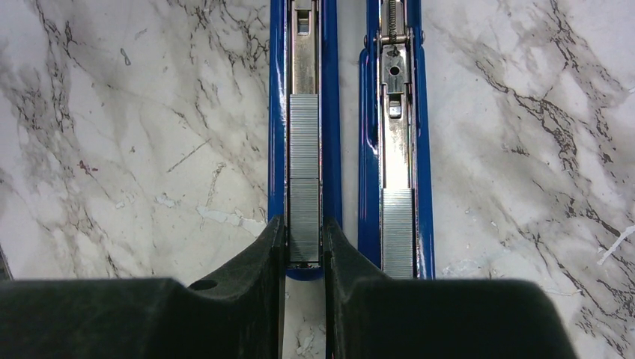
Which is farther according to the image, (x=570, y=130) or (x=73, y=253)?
(x=73, y=253)

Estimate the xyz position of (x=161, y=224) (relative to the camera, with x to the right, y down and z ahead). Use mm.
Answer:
(-89, 24, 183)

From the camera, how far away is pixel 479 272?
151mm

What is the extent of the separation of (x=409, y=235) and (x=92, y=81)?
0.207 m

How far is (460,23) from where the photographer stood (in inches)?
6.35

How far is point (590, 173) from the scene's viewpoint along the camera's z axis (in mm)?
146

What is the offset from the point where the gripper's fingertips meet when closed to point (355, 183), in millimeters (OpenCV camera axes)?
(23, -18, 16)

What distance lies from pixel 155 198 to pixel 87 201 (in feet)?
0.150

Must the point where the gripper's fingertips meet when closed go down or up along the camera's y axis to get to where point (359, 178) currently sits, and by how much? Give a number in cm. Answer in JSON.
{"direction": "up", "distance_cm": 2.0}

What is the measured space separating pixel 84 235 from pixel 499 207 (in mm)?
229

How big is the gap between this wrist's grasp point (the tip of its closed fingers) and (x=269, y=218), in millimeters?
22

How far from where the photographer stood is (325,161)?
0.489 ft

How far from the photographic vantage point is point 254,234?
0.173 meters

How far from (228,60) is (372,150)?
0.100 metres

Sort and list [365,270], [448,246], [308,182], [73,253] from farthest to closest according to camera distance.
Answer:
1. [73,253]
2. [448,246]
3. [308,182]
4. [365,270]

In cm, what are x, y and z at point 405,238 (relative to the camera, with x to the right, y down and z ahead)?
(3.3, 2.2, 12.6)

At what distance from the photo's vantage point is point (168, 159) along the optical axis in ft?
0.606

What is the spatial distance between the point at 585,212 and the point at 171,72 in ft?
0.738

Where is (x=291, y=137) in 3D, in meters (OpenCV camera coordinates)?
(-0.012, -0.018, 0.136)

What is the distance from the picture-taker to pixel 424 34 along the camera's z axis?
0.537ft

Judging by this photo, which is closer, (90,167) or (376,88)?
(376,88)

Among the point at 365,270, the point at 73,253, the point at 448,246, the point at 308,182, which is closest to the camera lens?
the point at 365,270

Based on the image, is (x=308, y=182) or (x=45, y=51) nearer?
(x=308, y=182)

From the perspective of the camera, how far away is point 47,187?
199mm

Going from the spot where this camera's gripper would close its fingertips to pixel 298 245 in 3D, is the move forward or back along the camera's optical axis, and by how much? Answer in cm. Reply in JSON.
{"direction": "back", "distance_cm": 1.8}

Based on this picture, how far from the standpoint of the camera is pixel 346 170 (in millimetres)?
166

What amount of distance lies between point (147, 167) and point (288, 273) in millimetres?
112
